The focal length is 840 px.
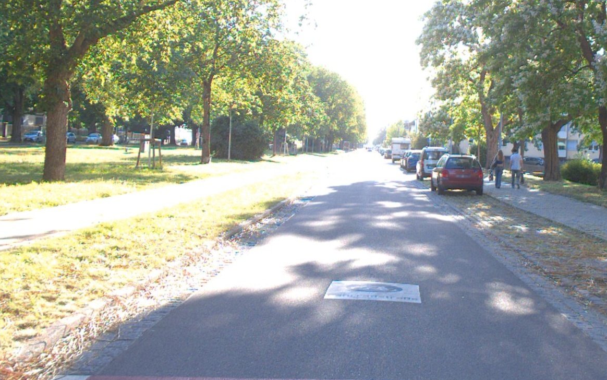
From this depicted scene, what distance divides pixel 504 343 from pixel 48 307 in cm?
381

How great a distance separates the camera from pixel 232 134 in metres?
59.1

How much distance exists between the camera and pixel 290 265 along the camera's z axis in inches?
436

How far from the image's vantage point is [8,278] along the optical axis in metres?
8.31

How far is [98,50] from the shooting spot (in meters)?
26.5

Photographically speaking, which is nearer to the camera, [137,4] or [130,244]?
[130,244]

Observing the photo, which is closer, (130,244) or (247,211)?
(130,244)

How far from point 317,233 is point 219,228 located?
187 centimetres

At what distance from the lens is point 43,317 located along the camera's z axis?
6940 mm

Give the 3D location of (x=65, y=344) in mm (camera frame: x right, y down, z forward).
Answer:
(-1745, 1078, 6488)

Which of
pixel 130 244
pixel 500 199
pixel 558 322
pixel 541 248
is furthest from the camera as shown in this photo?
pixel 500 199

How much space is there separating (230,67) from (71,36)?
17123mm

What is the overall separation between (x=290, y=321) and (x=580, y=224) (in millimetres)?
13100

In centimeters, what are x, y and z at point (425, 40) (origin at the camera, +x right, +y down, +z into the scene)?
(827, -962, 5619)

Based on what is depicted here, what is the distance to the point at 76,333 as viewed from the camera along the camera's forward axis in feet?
22.2

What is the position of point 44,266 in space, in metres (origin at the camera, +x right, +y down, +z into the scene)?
(-2.68, 0.75, 9.13)

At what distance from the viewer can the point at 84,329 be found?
6919mm

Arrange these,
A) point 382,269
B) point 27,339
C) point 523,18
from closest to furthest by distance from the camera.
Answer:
point 27,339 < point 382,269 < point 523,18

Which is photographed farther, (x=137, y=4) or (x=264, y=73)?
(x=264, y=73)

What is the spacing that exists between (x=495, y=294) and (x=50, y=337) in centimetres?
484

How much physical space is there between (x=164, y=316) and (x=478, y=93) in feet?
177

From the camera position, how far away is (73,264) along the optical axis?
32.2ft

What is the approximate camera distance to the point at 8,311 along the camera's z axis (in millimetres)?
7108
